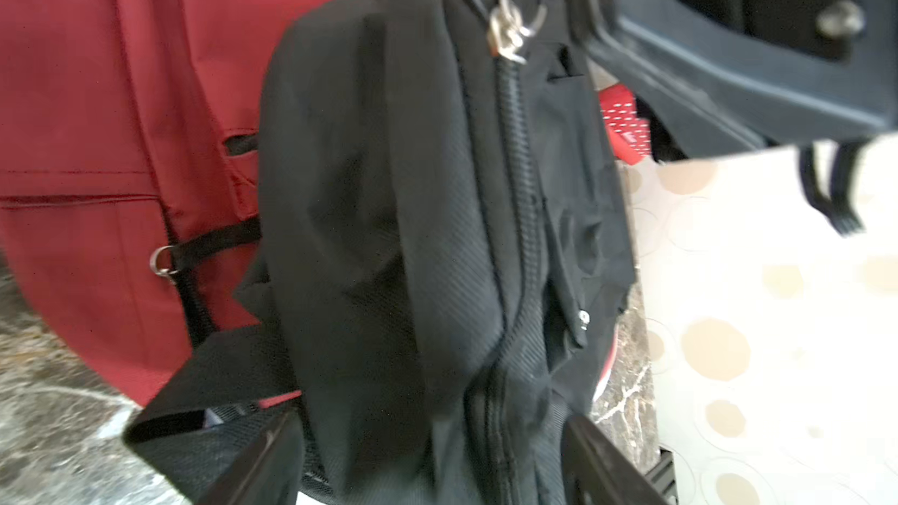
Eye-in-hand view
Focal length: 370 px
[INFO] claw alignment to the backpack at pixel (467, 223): 0.9cm right / 4.7cm up
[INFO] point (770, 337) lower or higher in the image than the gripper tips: higher
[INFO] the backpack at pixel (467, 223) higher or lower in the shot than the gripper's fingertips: higher
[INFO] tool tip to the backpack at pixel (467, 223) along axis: 1.9cm
